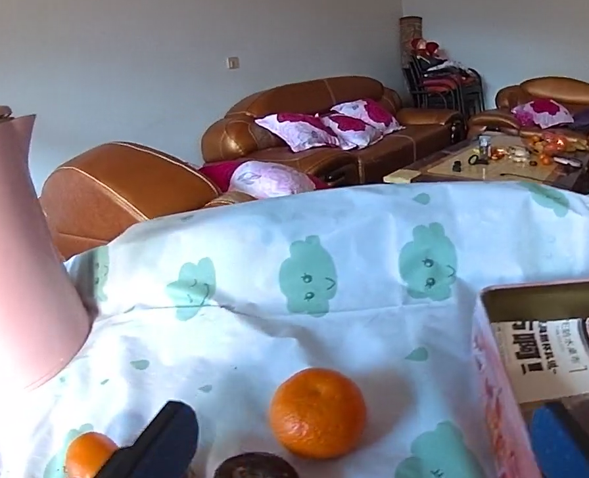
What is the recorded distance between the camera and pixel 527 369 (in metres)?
0.19

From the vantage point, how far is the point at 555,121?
9.100ft

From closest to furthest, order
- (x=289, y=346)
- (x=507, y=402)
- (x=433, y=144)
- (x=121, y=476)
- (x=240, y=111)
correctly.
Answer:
1. (x=121, y=476)
2. (x=507, y=402)
3. (x=289, y=346)
4. (x=240, y=111)
5. (x=433, y=144)

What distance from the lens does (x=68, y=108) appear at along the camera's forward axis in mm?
1939

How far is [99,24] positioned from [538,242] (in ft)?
8.28

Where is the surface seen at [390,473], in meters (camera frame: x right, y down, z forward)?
(0.041, 0.107, 0.158)

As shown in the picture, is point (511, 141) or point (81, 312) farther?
point (511, 141)

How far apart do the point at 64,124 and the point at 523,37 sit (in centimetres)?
413.4

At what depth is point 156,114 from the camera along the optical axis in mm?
2373

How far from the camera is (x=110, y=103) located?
2.13 meters

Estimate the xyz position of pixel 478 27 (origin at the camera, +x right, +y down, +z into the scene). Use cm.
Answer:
(186.4, -238.2, 361.4)

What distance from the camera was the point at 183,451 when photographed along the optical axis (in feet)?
0.30

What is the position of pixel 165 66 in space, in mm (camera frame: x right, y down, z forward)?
(-855, -1115, 2340)

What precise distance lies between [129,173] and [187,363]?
40.81 inches

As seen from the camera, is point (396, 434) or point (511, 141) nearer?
point (396, 434)

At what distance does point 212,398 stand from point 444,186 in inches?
9.37

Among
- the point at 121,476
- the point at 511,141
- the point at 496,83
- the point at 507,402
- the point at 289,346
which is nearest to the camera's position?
the point at 121,476

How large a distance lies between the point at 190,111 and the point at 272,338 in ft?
8.39

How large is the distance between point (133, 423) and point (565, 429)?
0.23 meters

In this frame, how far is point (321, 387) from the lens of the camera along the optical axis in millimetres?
179

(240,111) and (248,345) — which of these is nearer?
(248,345)

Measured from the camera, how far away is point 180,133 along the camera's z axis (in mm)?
2526

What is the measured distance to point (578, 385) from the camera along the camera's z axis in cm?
17.2
